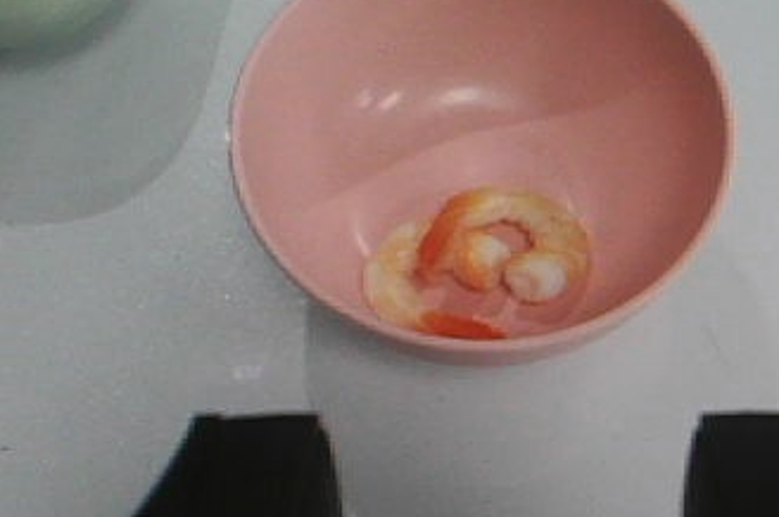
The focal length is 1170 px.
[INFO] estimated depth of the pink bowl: 36 cm
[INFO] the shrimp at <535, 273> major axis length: 5 cm
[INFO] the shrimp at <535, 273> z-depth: 33 cm
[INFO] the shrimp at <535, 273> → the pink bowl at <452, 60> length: 8 cm
